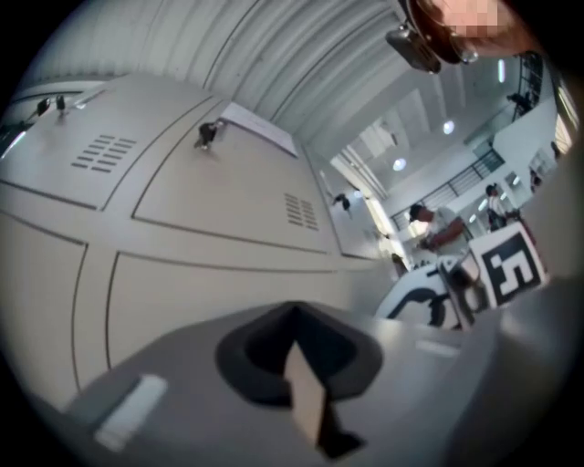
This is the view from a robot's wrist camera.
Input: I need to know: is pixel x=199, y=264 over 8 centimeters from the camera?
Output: Yes
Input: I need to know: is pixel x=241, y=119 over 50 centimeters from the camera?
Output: No
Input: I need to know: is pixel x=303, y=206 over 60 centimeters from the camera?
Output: No
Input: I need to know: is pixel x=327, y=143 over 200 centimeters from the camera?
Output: No
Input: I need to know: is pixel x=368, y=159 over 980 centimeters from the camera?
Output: No
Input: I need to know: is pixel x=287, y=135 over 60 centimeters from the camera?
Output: No
